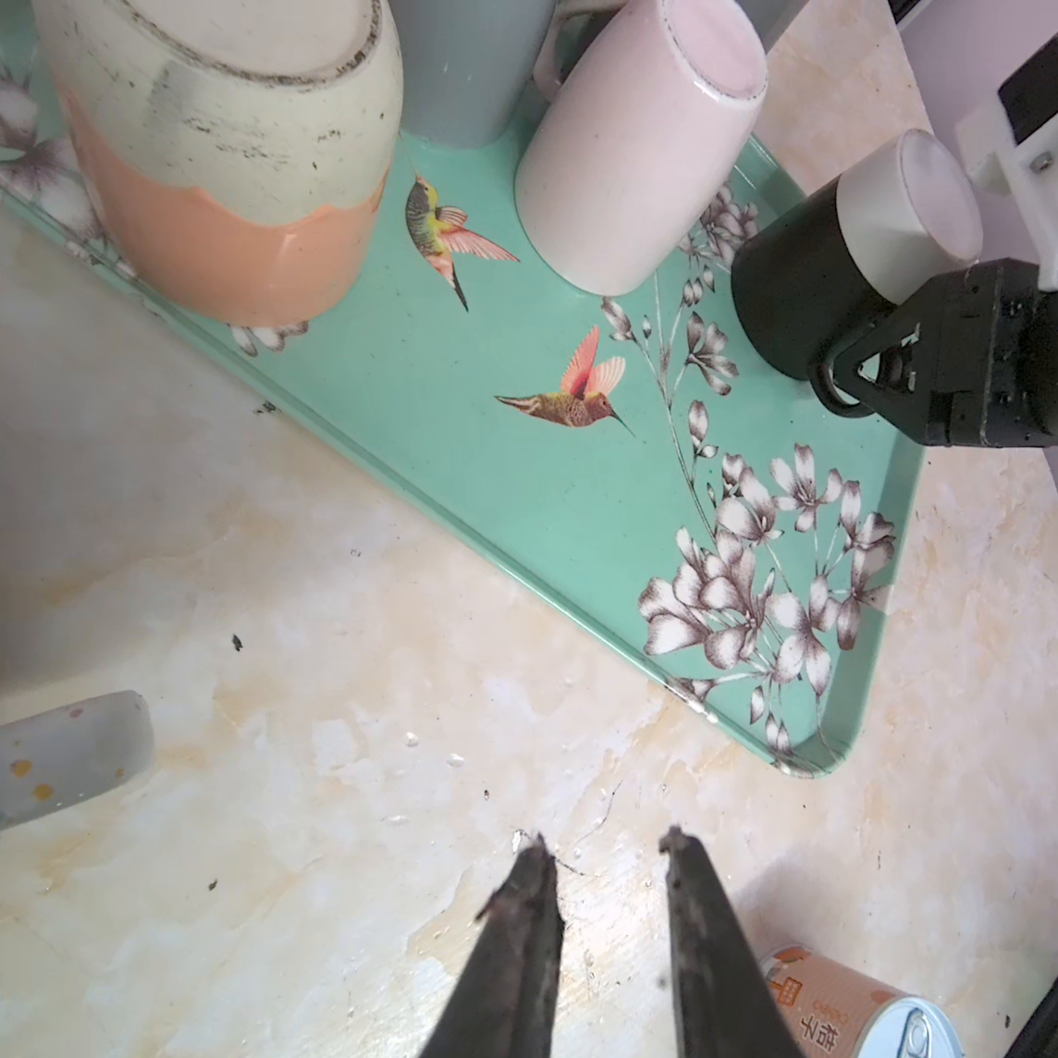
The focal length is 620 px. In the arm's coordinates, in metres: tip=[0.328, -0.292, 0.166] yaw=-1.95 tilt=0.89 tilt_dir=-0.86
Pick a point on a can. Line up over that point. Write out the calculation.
Can: at (875, 1045)
Where the gripper would land: (389, 797)
Error right in the image ≈ 0.174 m
Error up in the image ≈ -0.087 m
Image right, in the arm's axes = (cos(yaw), sin(yaw)) = (cos(-1.95), sin(-1.95)) = (-0.370, -0.929)
Image up, in the arm's axes = (-sin(yaw), cos(yaw)) = (0.929, -0.370)
Move = error right × image right + error up × image up = 0.174 × (-0.370, -0.929) + (-0.087) × (0.929, -0.370) = (-0.145, -0.129) m
New position = tip + move = (0.328, -0.292) + (-0.145, -0.129) = (0.183, -0.421) m
Distance to move = √((-0.145)² + (-0.129)²) = 0.194 m
Lined up to begin with (within 0.02 m)? 0.194 ≥ 0.02, so no
